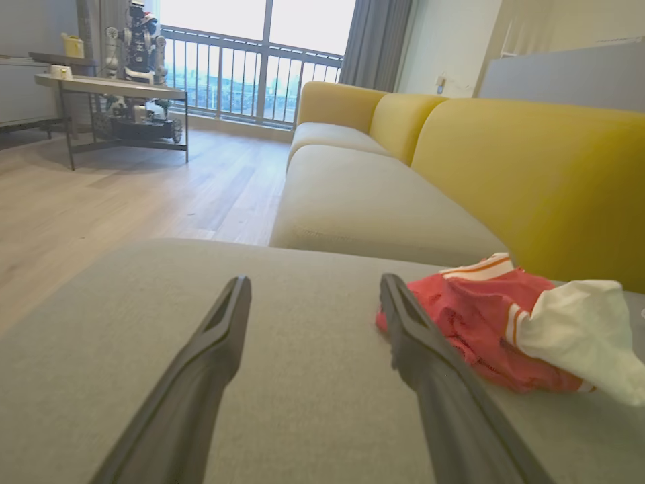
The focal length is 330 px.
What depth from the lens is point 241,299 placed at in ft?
0.309

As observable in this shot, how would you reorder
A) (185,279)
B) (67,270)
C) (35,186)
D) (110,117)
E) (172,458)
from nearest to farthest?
1. (172,458)
2. (185,279)
3. (67,270)
4. (35,186)
5. (110,117)

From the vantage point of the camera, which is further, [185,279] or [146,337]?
[185,279]

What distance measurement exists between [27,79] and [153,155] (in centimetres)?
84.3

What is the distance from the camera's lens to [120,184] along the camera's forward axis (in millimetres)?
1700

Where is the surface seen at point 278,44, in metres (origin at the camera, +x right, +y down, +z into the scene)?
(-0.480, -2.156, 3.618)

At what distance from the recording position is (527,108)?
37.61 inches

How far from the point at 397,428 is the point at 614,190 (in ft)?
2.282

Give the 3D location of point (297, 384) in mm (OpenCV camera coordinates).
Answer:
(-21, 117, 264)

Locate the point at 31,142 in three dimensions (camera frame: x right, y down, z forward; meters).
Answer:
(-1.951, -0.670, 2.109)

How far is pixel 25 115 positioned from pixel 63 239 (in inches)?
60.40

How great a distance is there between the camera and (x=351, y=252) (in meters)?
0.689

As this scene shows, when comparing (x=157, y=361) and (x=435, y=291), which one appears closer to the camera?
(x=157, y=361)

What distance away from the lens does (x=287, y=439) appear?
0.223 m

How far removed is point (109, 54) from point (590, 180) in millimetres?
3001

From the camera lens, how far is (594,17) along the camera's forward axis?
137.6 cm

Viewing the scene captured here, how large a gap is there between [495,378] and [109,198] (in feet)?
5.576

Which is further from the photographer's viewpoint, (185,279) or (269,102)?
(269,102)

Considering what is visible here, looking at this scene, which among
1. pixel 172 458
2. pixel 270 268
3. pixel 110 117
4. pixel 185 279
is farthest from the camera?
pixel 110 117

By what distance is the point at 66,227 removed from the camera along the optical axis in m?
1.201

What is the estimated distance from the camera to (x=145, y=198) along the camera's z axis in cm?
157.9

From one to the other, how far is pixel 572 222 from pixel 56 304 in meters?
0.886

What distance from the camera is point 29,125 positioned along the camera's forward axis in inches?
91.48
